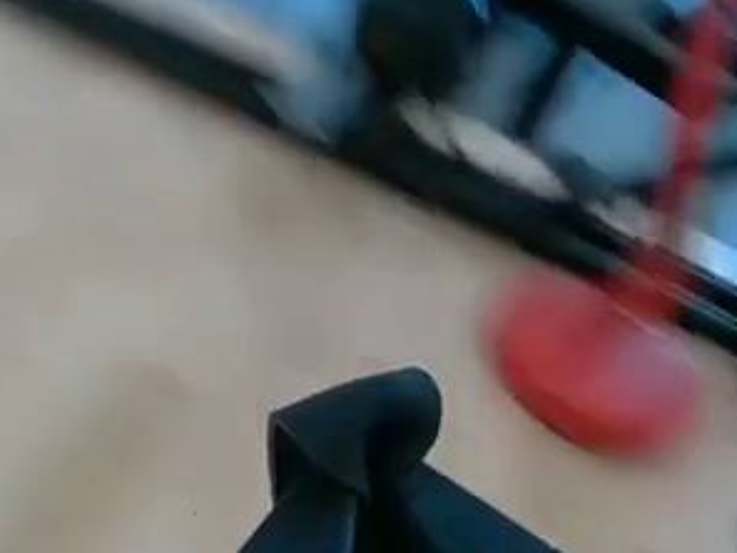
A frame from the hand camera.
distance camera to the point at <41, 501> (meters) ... 0.354
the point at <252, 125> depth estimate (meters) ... 0.667
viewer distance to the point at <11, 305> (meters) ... 0.431
